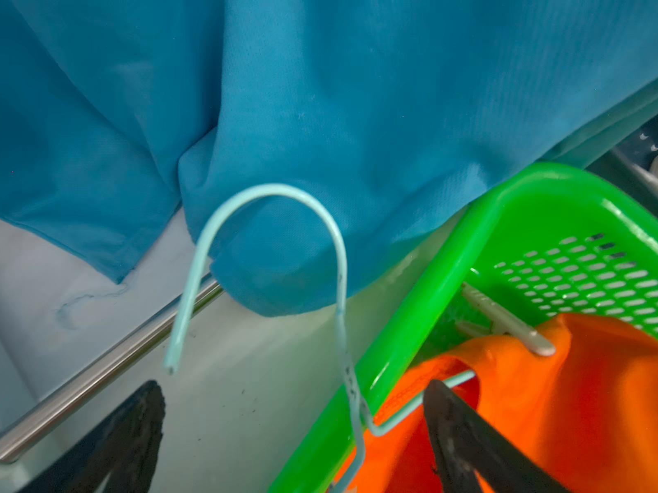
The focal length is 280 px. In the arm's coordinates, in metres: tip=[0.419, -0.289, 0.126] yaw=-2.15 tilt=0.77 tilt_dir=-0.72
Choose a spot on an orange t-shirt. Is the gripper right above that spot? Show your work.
Orange t-shirt: at (592, 408)
Where the gripper would land: (274, 361)
Error right in the picture: about 0.177 m
Error up in the picture: about -0.020 m
Picture right, in the arm's axes = (cos(yaw), sin(yaw)) = (cos(-2.15), sin(-2.15)) = (-0.547, -0.837)
Picture up, in the arm's axes = (-sin(yaw), cos(yaw)) = (0.837, -0.547)
Move = error right * picture right + error up * picture up = 0.177 * (-0.547, -0.837) + (-0.020) * (0.837, -0.547) = (-0.114, -0.137) m
Target = tip + move = (0.419, -0.289) + (-0.114, -0.137) = (0.305, -0.426) m
Length of the move = sqrt((-0.114)^2 + (-0.137)^2) = 0.178 m
Lined up (within 0.02 m)? 0.178 >= 0.02, so no
